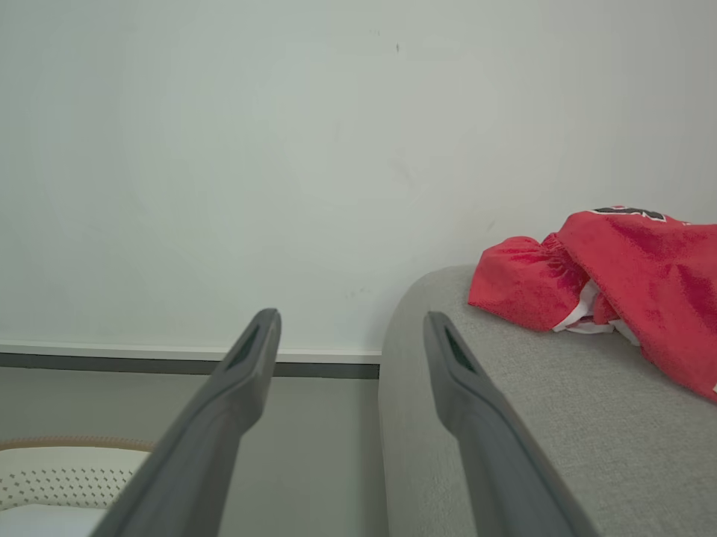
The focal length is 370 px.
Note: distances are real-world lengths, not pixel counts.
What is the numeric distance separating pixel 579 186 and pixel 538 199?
65 millimetres

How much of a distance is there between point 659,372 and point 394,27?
48.9cm

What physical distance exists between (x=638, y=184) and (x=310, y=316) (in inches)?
23.47

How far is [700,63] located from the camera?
50.6cm

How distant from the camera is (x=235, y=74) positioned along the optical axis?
0.51m

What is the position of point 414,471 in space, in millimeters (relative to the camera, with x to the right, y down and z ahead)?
(48, 175, 300)

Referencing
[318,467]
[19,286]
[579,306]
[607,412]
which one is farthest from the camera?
[19,286]

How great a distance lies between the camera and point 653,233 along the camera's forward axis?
288 millimetres

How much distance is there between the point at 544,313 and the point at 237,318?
0.54 metres

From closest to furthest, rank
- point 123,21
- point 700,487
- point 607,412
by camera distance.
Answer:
point 700,487 → point 607,412 → point 123,21

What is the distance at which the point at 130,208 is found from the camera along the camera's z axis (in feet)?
1.94

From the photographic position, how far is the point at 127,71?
0.51 m

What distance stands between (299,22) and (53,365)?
0.80 meters

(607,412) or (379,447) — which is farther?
(379,447)

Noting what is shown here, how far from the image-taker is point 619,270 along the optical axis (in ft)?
0.96

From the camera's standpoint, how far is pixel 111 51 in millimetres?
496

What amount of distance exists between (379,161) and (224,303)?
377 millimetres

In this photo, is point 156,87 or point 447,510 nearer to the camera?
point 447,510

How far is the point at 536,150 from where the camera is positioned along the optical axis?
56.0 centimetres

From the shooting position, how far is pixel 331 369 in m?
0.74

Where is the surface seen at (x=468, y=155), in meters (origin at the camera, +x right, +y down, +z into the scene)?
(0.165, -0.170, 0.563)

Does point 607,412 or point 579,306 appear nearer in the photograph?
point 607,412

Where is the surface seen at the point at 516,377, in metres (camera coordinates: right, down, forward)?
(0.131, 0.091, 0.295)
